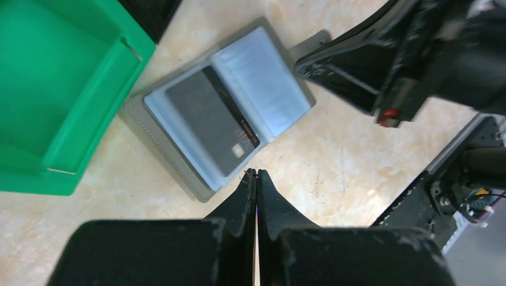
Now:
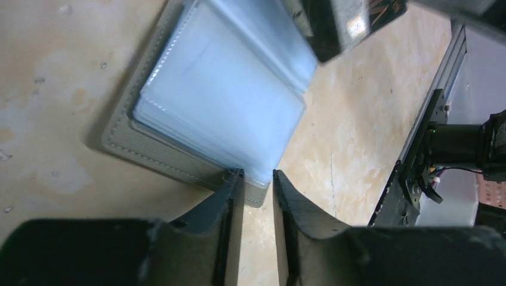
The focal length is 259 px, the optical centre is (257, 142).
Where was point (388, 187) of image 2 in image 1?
[410, 190]
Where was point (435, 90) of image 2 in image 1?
[486, 117]
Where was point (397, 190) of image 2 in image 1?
[423, 197]
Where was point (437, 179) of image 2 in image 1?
[488, 208]
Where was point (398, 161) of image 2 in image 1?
[426, 171]
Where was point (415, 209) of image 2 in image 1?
[446, 223]
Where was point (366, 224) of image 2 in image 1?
[378, 213]
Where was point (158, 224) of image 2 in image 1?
on the gripper
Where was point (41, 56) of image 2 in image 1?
[181, 49]
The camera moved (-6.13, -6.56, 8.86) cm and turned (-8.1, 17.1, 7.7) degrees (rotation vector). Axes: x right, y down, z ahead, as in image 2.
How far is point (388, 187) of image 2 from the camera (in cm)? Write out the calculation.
Match in image 1: (410, 190)
Lens distortion: small
Corrected for the turn = (410, 190) rotated by (8.1, -17.1, -7.7) degrees = (320, 136)
Shift in x = 320 - 388 = -68 px
Pixels from centre = 320 - 257 = 63 px
Depth = (focal length × move right - pixels from centre × move ahead) / shift = (259 × (-6.13) - 63 × 8.86) / (-68) = (-1587.67 - 558.18) / (-68) = -2145.85 / (-68) = 31.6 cm
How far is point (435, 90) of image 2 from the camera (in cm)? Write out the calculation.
Match in image 1: (486, 117)
Lens distortion: small
Corrected for the turn = (486, 117) rotated by (8.1, -17.1, -7.7) degrees = (372, 66)
Shift in x = 372 - 435 = -63 px
Pixels from centre = 372 - 257 = 115 px
Depth = (focal length × move right - pixels from centre × move ahead) / shift = (259 × (-6.13) - 115 × 8.86) / (-63) = (-1587.67 - 1018.9) / (-63) = -2606.57 / (-63) = 41.4 cm
